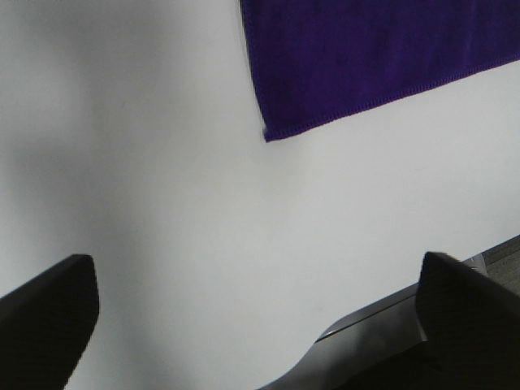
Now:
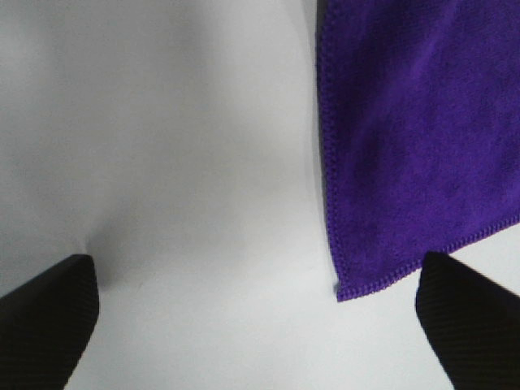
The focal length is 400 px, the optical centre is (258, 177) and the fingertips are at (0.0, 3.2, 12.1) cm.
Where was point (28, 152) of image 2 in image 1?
out of view
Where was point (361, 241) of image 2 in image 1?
[278, 93]
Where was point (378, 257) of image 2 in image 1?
[292, 108]
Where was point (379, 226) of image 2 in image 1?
[290, 84]
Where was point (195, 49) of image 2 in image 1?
out of view
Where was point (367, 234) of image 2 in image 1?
[282, 89]
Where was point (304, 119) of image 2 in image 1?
out of view
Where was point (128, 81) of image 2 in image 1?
out of view
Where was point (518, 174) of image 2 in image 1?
[392, 56]
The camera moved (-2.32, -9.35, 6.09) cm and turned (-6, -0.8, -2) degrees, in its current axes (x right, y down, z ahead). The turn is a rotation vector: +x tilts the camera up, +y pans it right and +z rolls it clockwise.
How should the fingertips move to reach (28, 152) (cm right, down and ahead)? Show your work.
Same point in image 1: out of view, so can't triangulate
Depth by eye ~ 10.3 cm
Right of the camera = (x - centre x) * depth / focal length = (28 - 258) * 10.3 / 400 = -5.9 cm
Down from the camera = (y - centre y) * depth / focal length = (152 - 177) * 10.3 / 400 = -0.6 cm
Offset = (right, down, depth) - fingertips = (-5.9, -0.6, 10.3) - (0.0, 3.2, 12.1) = (-5.9, -3.8, -1.8) cm
Between the fingers? no
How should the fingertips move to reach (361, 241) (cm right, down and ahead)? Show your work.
Same point in image 1: (278, 93)
Lens distortion: small
With the camera's turn undone = (278, 93) rotated by (6, 0.8, 2) degrees = (288, 49)
Disparity in y = 49 - 241 = -192 px
Pixels from centre = 49 - 177 = -128 px
Depth = (focal length * move down - pixels from centre * move ahead) / disparity = (400 * (-9.35) - (-128) * 6.09) / (-192) = (-3740 - (-779.52)) / (-192) = -2960.48 / (-192) = 15.4 cm
Right of the camera = (x - centre x) * depth / focal length = (361 - 258) * 15.4 / 400 = 4.0 cm
Down from the camera = (y - centre y) * depth / focal length = (241 - 177) * 15.4 / 400 = 2.5 cm
Offset = (right, down, depth) - fingertips = (4.0, 2.5, 15.4) - (0.0, 3.2, 12.1) = (4.0, -0.7, 3.3) cm
Between the fingers? no
